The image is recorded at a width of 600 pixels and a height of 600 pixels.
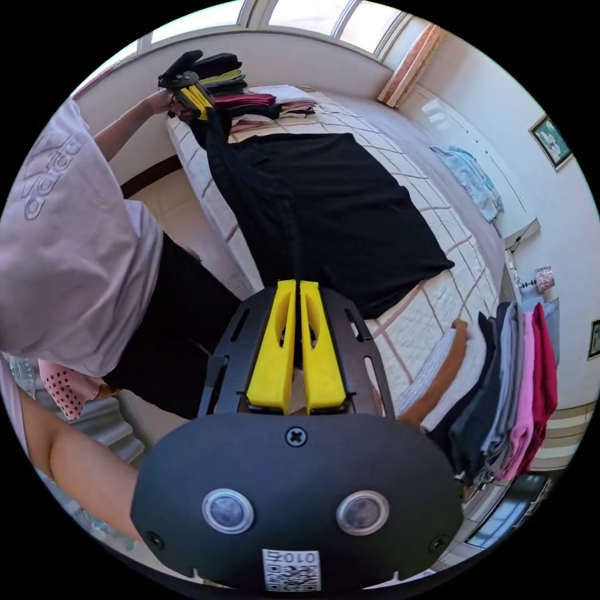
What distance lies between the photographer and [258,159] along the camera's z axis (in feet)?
1.409

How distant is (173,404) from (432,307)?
2.560 feet

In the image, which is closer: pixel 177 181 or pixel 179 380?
pixel 179 380

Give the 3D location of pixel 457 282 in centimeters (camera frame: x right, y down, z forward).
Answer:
(64.9, -9.8, 54.6)

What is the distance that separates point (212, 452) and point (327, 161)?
73.0 cm

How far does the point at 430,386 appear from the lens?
1.107 ft

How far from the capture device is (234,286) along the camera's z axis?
1039 mm

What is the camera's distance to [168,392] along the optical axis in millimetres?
306

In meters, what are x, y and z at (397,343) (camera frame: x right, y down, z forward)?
(0.256, 0.096, 0.414)

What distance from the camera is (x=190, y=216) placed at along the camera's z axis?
1056 mm

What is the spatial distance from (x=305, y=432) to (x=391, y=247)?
1.785 feet

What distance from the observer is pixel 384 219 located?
492mm

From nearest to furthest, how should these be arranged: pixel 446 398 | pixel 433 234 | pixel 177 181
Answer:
pixel 446 398
pixel 433 234
pixel 177 181

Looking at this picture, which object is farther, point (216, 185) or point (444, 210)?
point (444, 210)

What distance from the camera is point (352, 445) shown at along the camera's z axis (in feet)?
0.142

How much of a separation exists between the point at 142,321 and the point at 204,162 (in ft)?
1.786

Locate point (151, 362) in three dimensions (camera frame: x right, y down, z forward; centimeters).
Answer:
(-33.4, 12.6, 29.8)

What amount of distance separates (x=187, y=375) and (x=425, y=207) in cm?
106.3

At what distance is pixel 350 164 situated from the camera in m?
0.522

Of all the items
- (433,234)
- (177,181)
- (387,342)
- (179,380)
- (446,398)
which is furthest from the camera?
(177,181)

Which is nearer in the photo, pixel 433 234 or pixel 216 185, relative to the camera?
pixel 216 185

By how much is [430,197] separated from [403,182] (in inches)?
8.07

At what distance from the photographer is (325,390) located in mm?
65
